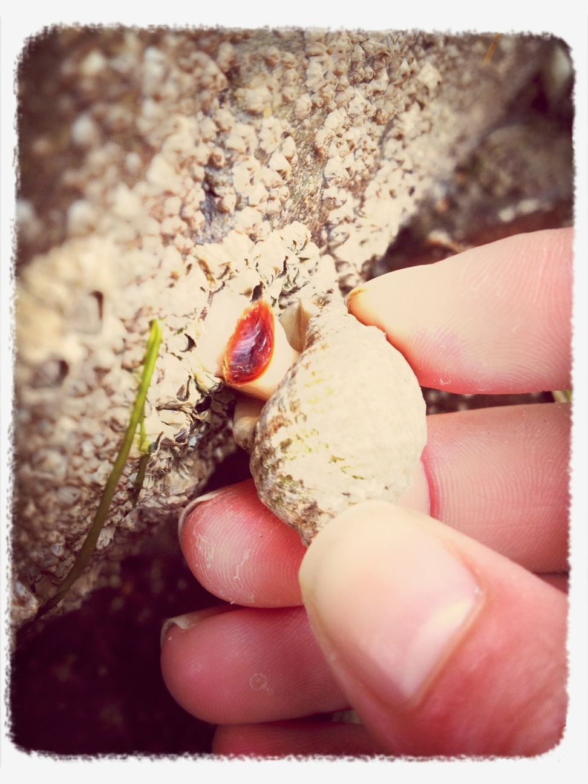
sensor-to-green grass blade distance ... 3.7 inches
sensor-to-pixel [140, 216] distance ... 3.1 inches
sensor-to-shell located at [337, 424] distance ... 3.6 inches
sensor-to-pixel [254, 518] distance ... 4.5 inches
sensor-to-pixel [104, 303] distance ... 3.1 inches
sensor-to-pixel [184, 68] distance ... 3.0 inches
d(the shell located at [337, 424], the green grass blade located at [115, 473]) ... 1.2 inches
range pixel [184, 68] to pixel [140, 216] ... 0.7 inches
